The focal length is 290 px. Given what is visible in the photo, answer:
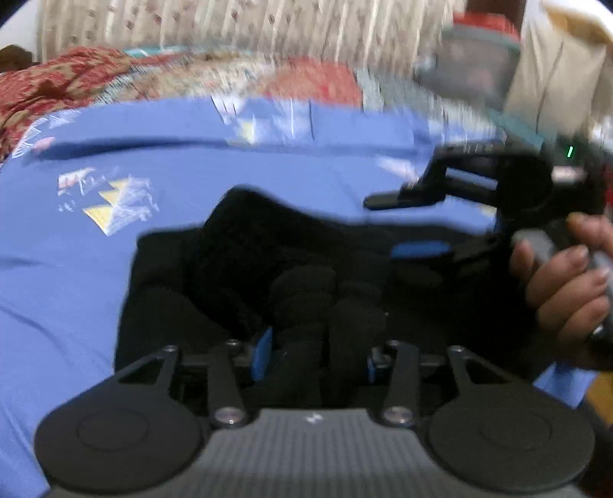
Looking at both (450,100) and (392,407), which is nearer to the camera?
(392,407)

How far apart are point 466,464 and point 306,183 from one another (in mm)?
395

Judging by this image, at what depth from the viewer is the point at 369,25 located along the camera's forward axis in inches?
40.16

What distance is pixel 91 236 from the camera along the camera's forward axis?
0.239 m

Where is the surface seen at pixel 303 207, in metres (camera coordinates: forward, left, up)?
(0.348, 0.013, 0.069)

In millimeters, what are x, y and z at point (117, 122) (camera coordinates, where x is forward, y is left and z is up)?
(432, 409, 293)

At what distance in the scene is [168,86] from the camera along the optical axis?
0.506 m

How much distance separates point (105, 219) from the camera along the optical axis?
263mm

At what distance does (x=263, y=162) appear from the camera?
17.22 inches

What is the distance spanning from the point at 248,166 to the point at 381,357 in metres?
0.395

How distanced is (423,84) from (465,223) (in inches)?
48.64

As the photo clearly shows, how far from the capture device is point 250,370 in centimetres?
9.5

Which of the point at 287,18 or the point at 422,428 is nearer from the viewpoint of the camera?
the point at 422,428

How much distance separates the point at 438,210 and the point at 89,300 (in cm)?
45.2

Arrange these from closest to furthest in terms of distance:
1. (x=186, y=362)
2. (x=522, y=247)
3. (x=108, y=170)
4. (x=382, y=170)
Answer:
(x=186, y=362), (x=522, y=247), (x=108, y=170), (x=382, y=170)

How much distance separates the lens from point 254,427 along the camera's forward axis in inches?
2.15

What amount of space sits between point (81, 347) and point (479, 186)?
1.029 feet

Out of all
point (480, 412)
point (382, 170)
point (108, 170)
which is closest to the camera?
point (480, 412)

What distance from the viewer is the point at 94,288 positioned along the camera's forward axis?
0.197 m

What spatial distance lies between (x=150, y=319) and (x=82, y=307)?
0.325ft

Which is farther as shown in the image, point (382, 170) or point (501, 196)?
point (382, 170)

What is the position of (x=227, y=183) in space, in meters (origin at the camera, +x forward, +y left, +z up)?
(0.370, 0.120, 0.110)

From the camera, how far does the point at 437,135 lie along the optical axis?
658 millimetres
